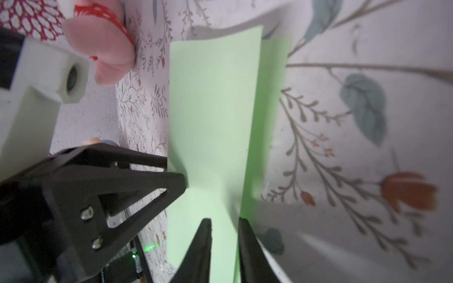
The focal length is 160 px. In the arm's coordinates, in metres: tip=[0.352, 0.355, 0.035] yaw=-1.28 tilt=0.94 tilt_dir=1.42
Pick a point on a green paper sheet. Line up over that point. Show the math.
Green paper sheet: at (214, 89)
Spot straight below the gripper: (235, 221)
Error right in the picture ≈ -0.014 m
Error up in the picture ≈ 0.077 m
Picture right, in the arm's axes = (cos(yaw), sin(yaw)) = (cos(-1.28), sin(-1.28)) = (0.287, -0.958)
Picture up, in the arm's axes = (-sin(yaw), cos(yaw)) = (0.958, 0.287)
Move = error right × picture right + error up × picture up = -0.014 × (0.287, -0.958) + 0.077 × (0.958, 0.287) = (0.070, 0.036) m
Goal = tip + move = (0.352, 0.355) + (0.070, 0.036) = (0.422, 0.391) m
Length of the move = √(0.070² + 0.036²) = 0.079 m
Lined up already (within 0.02 m)? 0.079 ≥ 0.02, so no
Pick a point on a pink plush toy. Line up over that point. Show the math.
Pink plush toy: at (98, 36)
Spot straight below the gripper: (235, 221)
Error right in the picture ≈ -0.200 m
Error up in the picture ≈ 0.158 m
Picture right, in the arm's axes = (cos(yaw), sin(yaw)) = (cos(-1.28), sin(-1.28)) = (0.287, -0.958)
Picture up, in the arm's axes = (-sin(yaw), cos(yaw)) = (0.958, 0.287)
Move = error right × picture right + error up × picture up = -0.200 × (0.287, -0.958) + 0.158 × (0.958, 0.287) = (0.094, 0.237) m
Goal = tip + move = (0.352, 0.355) + (0.094, 0.237) = (0.446, 0.592) m
Length of the move = √(0.094² + 0.237²) = 0.255 m
Lined up already (within 0.02 m)? 0.255 ≥ 0.02, so no
